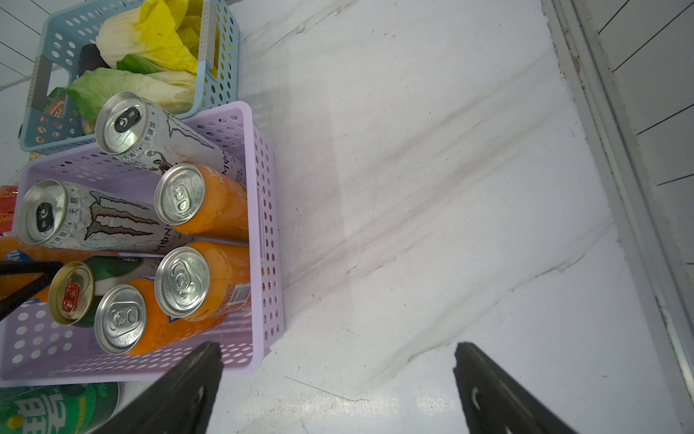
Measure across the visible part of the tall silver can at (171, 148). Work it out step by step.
Real size ≈ 5.2 cm
Opposite edges: (159, 174), (184, 123)
Size in pixels = √((184 - 159)² + (174 - 123)²) = 57 px
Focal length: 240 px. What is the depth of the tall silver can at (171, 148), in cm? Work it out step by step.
Distance = focal length × real size / size in pixels = 240 × 5.2 / 57 = 21.9 cm
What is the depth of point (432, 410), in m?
0.248
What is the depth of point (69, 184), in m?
0.218
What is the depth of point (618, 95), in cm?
28.6
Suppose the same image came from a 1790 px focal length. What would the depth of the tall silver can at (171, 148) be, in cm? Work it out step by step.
Distance = focal length × real size / size in pixels = 1790 × 5.2 / 57 = 163.3 cm
